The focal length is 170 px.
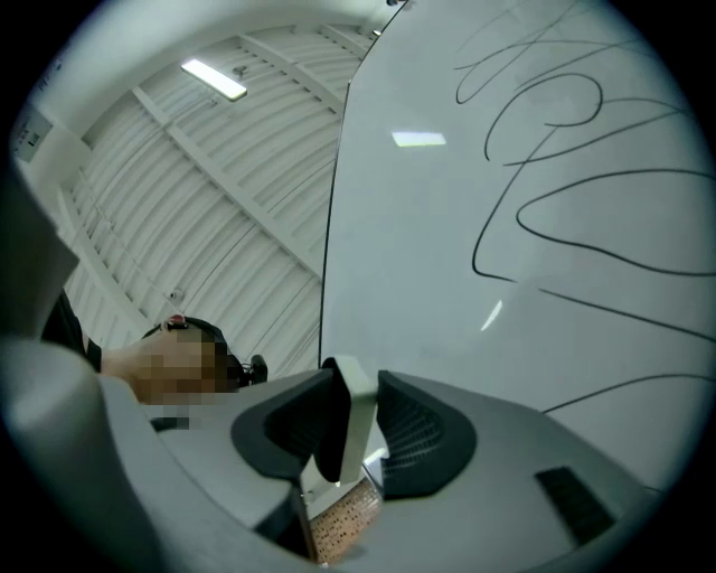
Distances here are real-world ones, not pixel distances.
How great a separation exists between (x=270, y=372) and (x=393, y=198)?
1.895 m

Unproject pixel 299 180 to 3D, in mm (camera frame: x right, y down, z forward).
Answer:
(-583, -1054, 1502)

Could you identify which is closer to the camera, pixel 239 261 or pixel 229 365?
pixel 229 365

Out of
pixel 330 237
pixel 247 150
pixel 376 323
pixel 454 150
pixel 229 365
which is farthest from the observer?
pixel 247 150

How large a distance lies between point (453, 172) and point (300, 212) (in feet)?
5.503

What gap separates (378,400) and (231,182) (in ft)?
5.643

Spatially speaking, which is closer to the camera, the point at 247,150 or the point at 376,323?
the point at 376,323

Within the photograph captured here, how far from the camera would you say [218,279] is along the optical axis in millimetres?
1265

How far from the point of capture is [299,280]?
62.73 inches

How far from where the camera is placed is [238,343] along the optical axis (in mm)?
1365

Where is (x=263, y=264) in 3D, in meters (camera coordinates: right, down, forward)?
(-0.864, -0.183, 1.438)

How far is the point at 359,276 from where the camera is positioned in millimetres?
269

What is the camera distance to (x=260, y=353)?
1.454 metres

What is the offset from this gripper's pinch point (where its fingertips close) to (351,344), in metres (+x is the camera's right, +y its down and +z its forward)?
(-0.001, 0.050, 0.173)

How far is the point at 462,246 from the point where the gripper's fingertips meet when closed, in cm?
12.0

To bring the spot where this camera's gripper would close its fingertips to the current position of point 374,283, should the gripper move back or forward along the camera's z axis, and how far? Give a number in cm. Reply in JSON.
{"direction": "forward", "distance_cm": 12.2}

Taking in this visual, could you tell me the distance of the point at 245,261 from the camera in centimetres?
136.4

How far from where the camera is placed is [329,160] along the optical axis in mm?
1617

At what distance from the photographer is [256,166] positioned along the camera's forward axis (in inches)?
51.46

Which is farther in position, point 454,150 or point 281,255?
point 281,255

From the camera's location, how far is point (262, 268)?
1.435 metres

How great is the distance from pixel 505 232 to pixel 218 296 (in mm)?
1801

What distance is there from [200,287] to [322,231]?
1283mm

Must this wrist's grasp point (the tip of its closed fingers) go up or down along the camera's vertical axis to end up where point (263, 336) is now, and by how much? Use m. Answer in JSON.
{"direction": "down", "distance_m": 0.449}

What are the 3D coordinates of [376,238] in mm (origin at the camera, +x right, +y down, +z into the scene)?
(28, -64, 229)

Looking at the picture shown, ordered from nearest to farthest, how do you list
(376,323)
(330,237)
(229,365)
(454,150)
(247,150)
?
(454,150) → (376,323) → (229,365) → (330,237) → (247,150)

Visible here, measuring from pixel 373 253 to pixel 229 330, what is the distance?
169.8cm
